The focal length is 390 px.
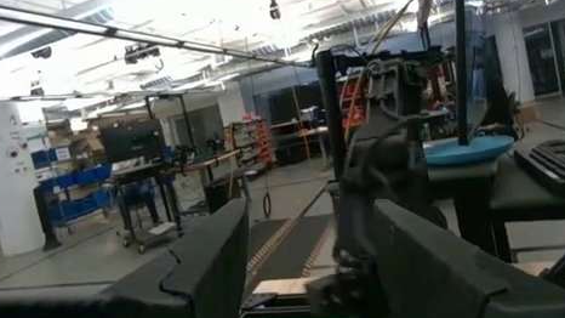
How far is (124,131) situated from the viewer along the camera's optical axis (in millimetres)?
4489

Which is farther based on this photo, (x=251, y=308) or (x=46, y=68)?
(x=46, y=68)

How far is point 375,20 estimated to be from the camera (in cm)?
555.1

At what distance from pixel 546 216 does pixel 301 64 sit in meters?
5.196

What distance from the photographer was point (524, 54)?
5.360m

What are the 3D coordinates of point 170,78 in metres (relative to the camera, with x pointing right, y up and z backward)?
(-1.668, 1.201, -5.766)

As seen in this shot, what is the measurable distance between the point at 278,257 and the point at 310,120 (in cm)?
301.8

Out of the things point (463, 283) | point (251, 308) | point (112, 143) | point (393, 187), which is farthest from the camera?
point (112, 143)

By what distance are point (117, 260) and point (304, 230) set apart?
2102 mm

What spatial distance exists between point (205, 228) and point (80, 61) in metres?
6.266

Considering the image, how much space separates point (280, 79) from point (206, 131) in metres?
1.343

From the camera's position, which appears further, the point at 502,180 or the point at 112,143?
the point at 112,143

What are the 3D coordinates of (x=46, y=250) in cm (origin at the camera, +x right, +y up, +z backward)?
(-311.4, -120.6, -512.4)

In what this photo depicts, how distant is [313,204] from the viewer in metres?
4.528

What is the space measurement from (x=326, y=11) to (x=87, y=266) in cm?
443.2

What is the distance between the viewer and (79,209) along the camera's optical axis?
5.458 meters

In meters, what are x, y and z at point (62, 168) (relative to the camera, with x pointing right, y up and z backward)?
(-3.132, -0.127, -5.503)

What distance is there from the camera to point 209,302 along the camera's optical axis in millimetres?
66

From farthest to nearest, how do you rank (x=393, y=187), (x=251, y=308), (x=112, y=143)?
(x=112, y=143)
(x=251, y=308)
(x=393, y=187)

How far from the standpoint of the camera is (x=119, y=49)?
5581 millimetres

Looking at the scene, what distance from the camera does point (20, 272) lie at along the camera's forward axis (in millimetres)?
4538

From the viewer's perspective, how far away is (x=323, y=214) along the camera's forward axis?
4.134 metres
